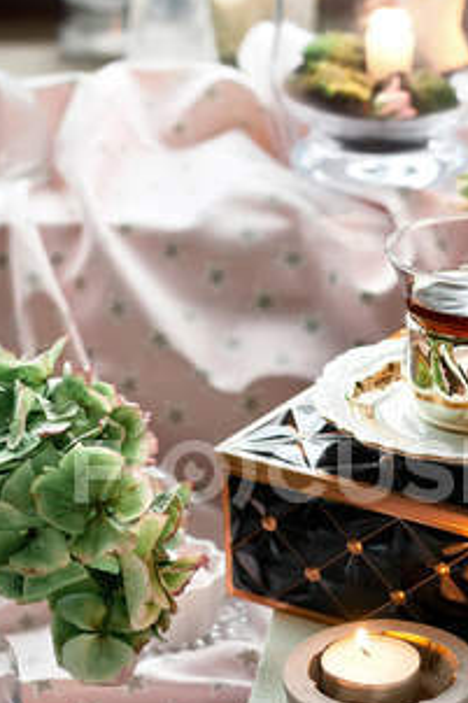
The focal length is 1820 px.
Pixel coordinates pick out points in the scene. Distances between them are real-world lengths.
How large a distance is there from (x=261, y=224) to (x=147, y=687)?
0.42 m

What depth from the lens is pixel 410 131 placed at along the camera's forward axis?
1.39m

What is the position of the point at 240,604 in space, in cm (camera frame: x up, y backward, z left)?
(-15, -110, 0)

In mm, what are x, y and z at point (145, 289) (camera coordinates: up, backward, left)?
(43, -1286, 62)

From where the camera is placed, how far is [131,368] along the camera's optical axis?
1270mm

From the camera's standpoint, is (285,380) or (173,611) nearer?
(173,611)

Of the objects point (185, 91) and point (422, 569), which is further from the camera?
point (185, 91)

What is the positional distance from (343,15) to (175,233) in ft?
0.75

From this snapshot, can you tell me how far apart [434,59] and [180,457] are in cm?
38

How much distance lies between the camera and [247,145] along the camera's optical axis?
141cm

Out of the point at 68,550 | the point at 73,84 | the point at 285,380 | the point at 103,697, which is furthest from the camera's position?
the point at 73,84

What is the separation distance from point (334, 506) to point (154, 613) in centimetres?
14

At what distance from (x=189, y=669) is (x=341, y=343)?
33 centimetres

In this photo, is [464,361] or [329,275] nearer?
[464,361]

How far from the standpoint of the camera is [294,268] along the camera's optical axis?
1.30 meters

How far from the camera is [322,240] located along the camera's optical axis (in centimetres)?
129

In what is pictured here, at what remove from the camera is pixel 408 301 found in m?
0.98

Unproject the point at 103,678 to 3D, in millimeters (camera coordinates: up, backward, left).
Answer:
(-151, -847, 60)

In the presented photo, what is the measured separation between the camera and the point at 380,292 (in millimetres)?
1264

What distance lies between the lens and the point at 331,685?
35.0 inches

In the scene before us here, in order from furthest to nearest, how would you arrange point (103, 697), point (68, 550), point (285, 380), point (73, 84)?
point (73, 84)
point (285, 380)
point (103, 697)
point (68, 550)

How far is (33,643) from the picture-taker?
1.06m

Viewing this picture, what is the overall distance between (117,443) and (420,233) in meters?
0.25
